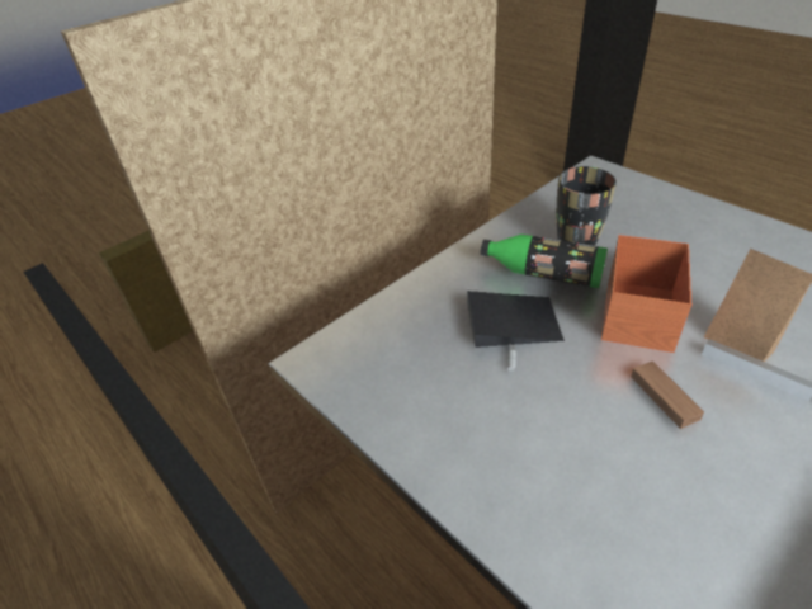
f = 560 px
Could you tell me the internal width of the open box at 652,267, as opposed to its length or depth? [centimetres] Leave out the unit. 9.8
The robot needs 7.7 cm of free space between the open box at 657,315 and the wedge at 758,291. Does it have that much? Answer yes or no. no
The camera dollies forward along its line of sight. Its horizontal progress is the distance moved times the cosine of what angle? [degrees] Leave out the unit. 42
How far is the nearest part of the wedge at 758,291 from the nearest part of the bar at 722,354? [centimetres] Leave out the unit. 1.2
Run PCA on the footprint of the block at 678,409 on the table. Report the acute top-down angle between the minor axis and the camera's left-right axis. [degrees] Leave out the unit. 19
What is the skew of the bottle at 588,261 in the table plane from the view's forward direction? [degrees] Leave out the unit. 65
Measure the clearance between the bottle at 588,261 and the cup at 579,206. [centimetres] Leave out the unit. 2.5
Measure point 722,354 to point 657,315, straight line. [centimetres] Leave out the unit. 10.8
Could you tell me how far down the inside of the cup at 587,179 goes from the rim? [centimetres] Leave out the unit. 13.1
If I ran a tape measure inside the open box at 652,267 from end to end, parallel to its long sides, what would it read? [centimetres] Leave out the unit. 14.0
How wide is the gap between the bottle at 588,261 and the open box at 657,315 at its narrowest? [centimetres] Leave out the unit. 1.1
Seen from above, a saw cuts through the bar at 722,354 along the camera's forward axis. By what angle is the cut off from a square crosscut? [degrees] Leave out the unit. 41
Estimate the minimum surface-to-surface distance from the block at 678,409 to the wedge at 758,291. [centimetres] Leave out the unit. 11.3
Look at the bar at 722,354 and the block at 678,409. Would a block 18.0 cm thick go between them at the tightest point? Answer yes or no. no
